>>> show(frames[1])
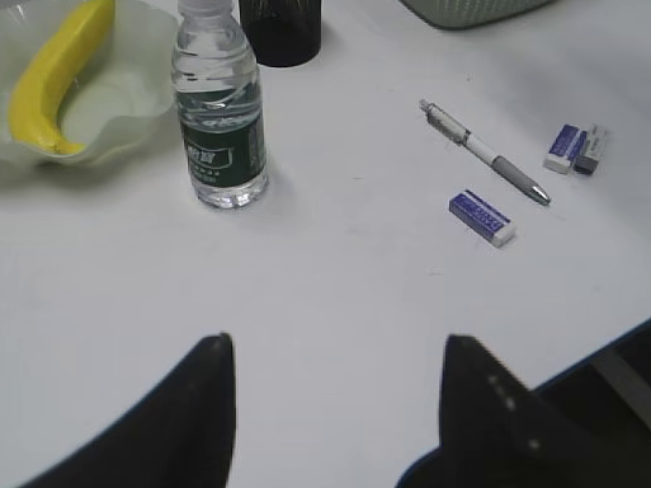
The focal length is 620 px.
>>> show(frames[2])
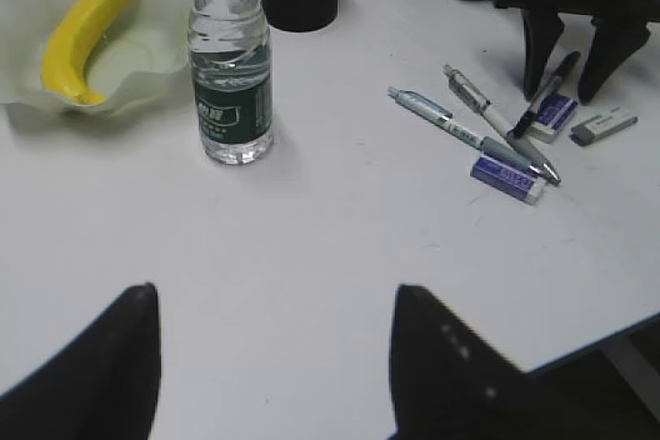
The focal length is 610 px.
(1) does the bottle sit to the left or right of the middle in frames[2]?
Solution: Left.
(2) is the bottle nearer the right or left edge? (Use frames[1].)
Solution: Left.
